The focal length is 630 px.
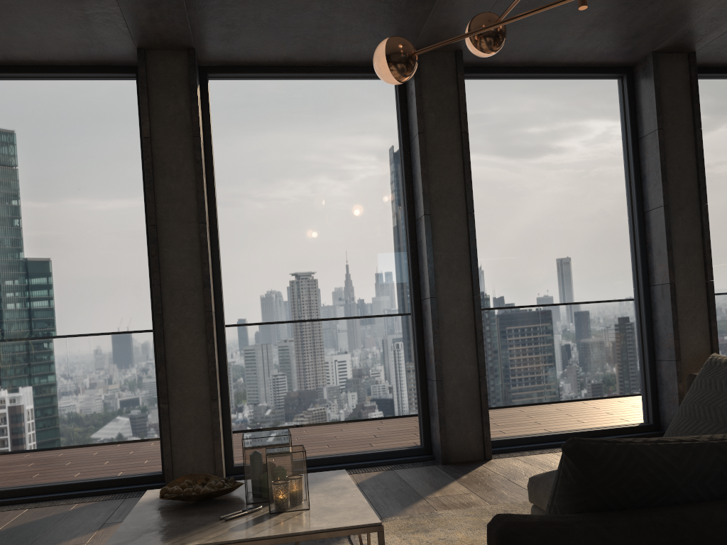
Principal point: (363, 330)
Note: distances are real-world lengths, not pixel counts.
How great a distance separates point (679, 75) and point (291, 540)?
478 centimetres

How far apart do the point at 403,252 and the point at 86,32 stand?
258 centimetres

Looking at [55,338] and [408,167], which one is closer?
[55,338]

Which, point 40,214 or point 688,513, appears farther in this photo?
point 40,214

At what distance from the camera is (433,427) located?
466 cm

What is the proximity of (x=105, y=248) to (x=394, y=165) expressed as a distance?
2.21 meters

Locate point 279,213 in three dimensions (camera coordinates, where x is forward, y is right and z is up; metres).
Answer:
(4.65, -0.62, 0.86)

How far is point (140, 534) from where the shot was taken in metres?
2.19

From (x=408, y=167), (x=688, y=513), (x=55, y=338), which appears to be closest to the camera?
(x=688, y=513)

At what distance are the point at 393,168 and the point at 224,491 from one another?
3067 millimetres

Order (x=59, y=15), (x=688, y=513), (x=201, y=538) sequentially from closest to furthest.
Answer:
(x=688, y=513) < (x=201, y=538) < (x=59, y=15)

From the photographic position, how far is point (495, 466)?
4318mm

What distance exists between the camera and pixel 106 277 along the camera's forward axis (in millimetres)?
4442

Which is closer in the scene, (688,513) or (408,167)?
(688,513)

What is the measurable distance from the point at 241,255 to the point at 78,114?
1492 mm

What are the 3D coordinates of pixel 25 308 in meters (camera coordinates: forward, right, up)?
(4.35, -2.34, 0.15)

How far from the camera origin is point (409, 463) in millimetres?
4618

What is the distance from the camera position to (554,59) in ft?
16.0

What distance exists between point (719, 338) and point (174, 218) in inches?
175

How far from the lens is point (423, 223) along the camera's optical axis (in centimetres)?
455

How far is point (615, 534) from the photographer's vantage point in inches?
32.8

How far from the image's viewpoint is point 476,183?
16.1 feet

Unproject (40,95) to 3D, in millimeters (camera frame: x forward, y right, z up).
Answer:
(4398, -2268, 1646)
